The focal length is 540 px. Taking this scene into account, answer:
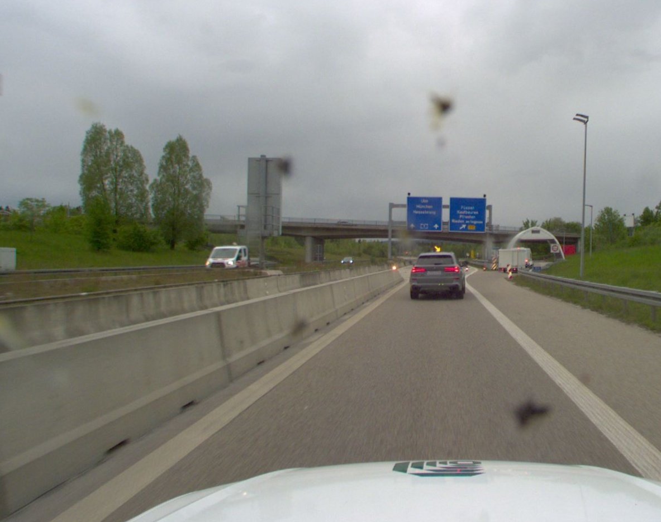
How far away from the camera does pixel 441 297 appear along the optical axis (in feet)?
68.1

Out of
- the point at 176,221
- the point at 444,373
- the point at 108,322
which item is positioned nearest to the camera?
the point at 444,373

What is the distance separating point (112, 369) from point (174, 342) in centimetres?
106

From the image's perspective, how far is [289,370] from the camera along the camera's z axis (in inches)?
305

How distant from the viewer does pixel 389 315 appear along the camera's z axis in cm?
1460

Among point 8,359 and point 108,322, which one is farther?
point 108,322

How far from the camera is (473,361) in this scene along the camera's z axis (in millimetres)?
7733

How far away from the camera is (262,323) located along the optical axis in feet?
28.3

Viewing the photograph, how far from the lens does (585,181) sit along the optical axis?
32098mm

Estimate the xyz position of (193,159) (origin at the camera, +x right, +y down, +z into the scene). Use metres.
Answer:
(-16.87, -13.02, 74.42)

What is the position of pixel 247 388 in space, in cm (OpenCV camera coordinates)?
(-91, 148, 671)

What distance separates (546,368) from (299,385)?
130 inches

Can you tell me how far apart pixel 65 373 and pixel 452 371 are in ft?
14.8

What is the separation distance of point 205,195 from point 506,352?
6956 cm

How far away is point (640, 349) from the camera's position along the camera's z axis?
26.5ft

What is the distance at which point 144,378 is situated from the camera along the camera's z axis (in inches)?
212

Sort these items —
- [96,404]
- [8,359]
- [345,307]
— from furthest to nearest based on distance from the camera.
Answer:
[345,307] → [96,404] → [8,359]

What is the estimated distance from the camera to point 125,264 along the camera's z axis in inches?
2024

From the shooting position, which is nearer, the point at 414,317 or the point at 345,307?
the point at 414,317

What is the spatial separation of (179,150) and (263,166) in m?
53.3

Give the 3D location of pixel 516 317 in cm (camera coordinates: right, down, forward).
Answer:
(471, 142, 1304)

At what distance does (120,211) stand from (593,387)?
2572 inches
